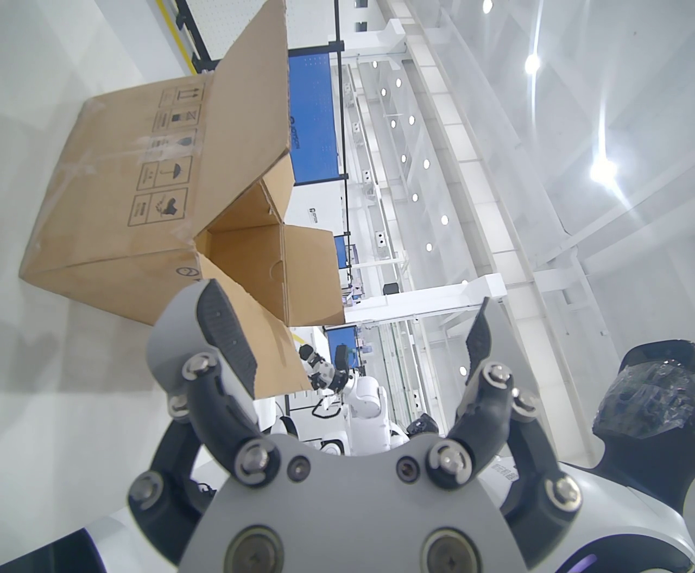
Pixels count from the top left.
Operator: I'd like the distance from the camera to point column 167, row 199. I need it in m.
Robot: Close to 0.22 m.
Operator: is the camera less than 0.4 m away from point column 210, row 128
(Y/N)
Robot: Y
Operator: Next, the distance between point column 275, row 284 and point column 547, row 296. I need it in m.
Robot: That's roughly 5.42 m.
Operator: How far into the scene is point column 330, row 140, counting from the camera in m?
Robot: The depth is 2.70 m.
